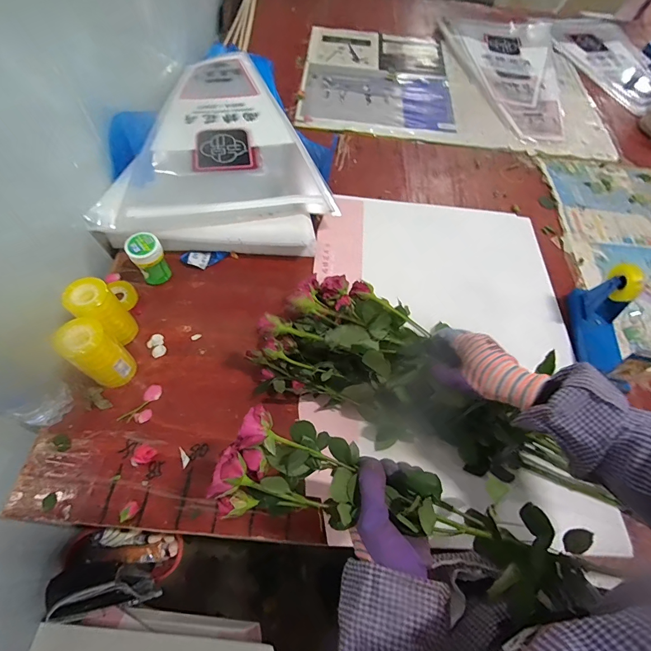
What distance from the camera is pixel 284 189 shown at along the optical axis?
75.5 centimetres

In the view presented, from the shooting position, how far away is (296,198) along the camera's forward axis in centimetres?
70.4

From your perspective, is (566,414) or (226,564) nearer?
(566,414)

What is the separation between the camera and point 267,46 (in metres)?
1.26

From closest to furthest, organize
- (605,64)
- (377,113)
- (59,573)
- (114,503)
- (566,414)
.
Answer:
(566,414)
(114,503)
(59,573)
(377,113)
(605,64)

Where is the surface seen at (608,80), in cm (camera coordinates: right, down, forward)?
(93.2, -80.5, 121.9)

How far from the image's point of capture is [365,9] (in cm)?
134.5

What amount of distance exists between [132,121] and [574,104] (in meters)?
1.24

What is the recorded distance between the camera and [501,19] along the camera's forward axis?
1.35 metres

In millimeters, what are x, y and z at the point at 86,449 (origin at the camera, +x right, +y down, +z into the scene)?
(-347, 181, 537)

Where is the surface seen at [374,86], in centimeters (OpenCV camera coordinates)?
(14.6, -70.2, 108.9)

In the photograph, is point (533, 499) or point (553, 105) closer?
point (533, 499)

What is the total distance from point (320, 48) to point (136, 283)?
997mm

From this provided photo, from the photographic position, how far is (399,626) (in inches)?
11.91

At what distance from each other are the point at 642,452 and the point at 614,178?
907mm

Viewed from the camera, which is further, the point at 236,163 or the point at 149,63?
the point at 149,63

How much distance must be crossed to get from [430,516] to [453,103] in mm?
1144

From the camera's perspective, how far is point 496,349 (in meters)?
0.45

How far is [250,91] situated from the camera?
2.850 feet

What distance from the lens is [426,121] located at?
3.365 feet

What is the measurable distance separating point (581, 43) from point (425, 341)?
1514 millimetres

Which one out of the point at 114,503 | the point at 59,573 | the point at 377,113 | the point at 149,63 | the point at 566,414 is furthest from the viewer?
the point at 377,113

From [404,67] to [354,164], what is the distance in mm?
518
